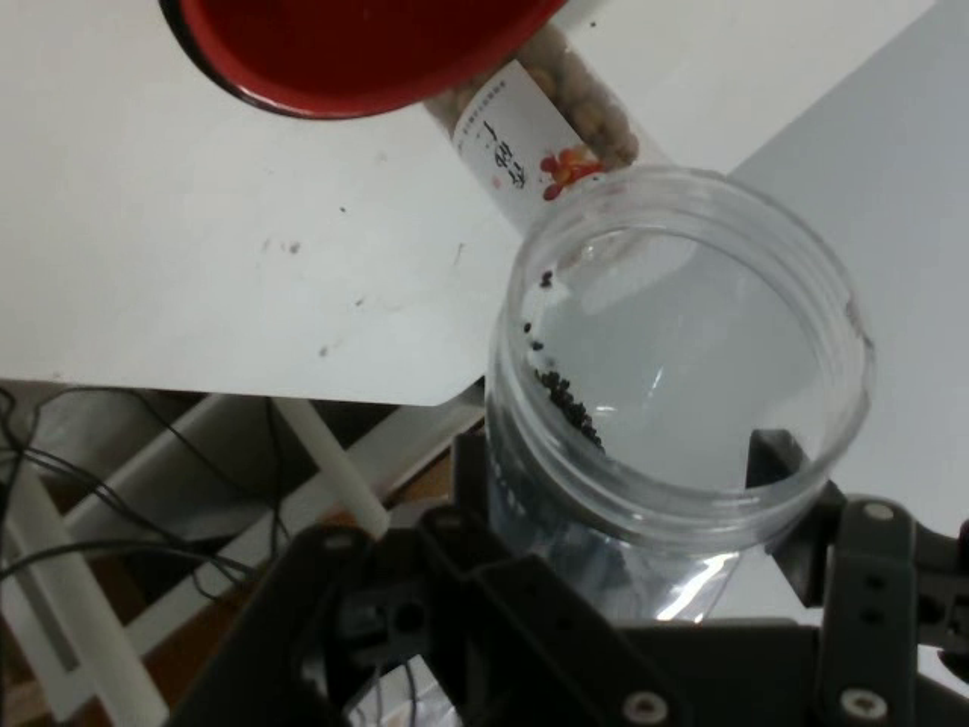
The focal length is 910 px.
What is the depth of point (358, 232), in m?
0.460
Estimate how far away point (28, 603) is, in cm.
138.9
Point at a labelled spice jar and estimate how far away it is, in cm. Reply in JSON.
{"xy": [533, 124], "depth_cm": 34.6}
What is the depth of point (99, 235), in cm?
34.1
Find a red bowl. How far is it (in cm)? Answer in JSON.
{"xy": [318, 59], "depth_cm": 25.5}
